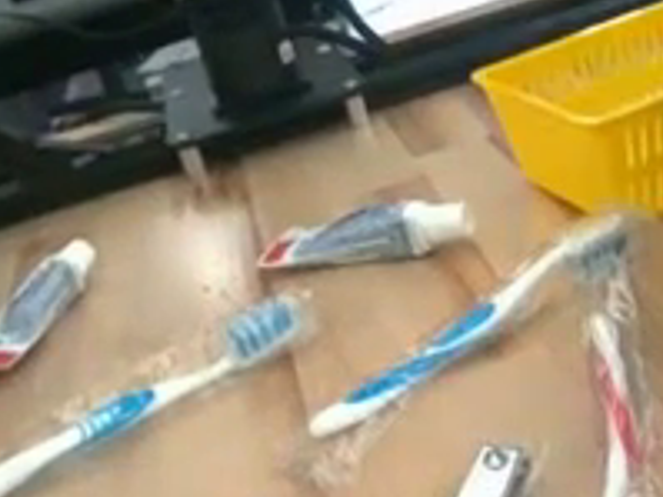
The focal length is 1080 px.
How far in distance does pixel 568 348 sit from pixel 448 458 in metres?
0.071

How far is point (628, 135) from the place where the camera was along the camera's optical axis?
43.6 cm

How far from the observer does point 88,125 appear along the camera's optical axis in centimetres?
85.2

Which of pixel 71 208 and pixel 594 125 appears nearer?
pixel 594 125

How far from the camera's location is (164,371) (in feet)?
1.512

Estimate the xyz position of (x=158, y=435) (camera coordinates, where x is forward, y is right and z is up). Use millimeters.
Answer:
(416, -66, -72)

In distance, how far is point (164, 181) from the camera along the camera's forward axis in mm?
685

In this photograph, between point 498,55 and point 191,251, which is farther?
point 498,55

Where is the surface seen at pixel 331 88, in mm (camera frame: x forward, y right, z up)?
(691, 1, 97)

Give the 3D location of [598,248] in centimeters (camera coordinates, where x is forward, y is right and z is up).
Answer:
(42.8, 10.6, -0.1)

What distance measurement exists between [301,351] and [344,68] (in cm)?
31.2

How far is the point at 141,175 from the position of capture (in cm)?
69.7

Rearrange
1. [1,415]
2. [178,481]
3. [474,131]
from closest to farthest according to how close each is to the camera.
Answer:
[178,481] < [1,415] < [474,131]

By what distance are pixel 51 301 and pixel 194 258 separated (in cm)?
7.5

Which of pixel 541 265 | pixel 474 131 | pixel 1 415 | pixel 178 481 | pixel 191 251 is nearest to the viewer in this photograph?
pixel 178 481

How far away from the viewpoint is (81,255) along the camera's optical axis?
56.7 cm

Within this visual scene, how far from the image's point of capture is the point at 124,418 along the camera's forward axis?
0.420 metres

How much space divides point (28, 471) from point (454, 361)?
0.165m

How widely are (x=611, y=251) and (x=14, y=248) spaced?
37.0 centimetres

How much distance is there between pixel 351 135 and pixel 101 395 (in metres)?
0.271

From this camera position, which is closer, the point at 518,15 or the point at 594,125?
the point at 594,125

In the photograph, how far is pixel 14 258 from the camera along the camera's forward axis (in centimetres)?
63.4

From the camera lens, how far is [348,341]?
0.441 meters
